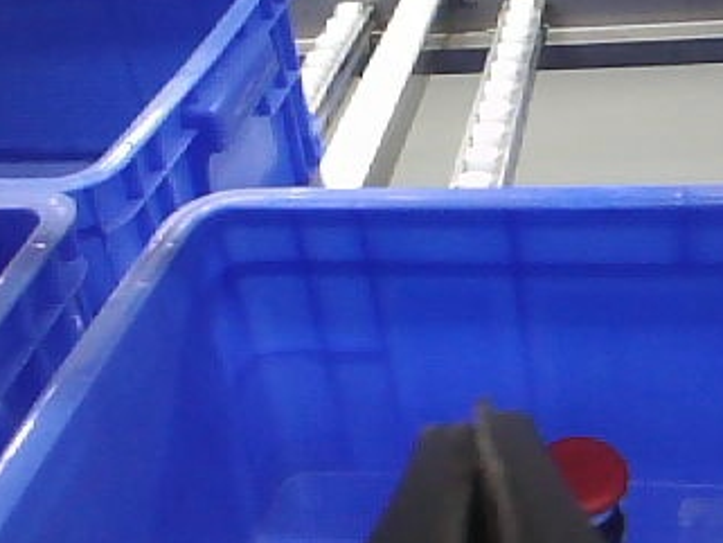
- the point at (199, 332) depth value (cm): 47
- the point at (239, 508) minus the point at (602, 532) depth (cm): 9
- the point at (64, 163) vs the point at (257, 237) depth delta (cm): 40
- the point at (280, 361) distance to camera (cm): 51
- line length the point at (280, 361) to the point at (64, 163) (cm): 43
